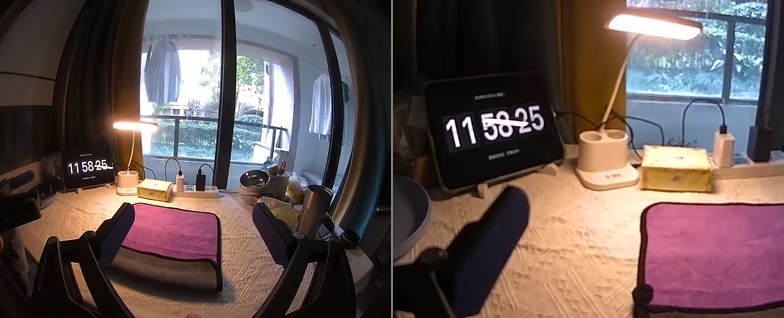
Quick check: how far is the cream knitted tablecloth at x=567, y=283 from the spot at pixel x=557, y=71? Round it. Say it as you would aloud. Sixteen inches
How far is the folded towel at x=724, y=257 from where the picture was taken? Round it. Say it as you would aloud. Fourteen inches
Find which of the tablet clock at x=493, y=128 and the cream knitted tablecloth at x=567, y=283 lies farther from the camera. The tablet clock
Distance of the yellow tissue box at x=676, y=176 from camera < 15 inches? No
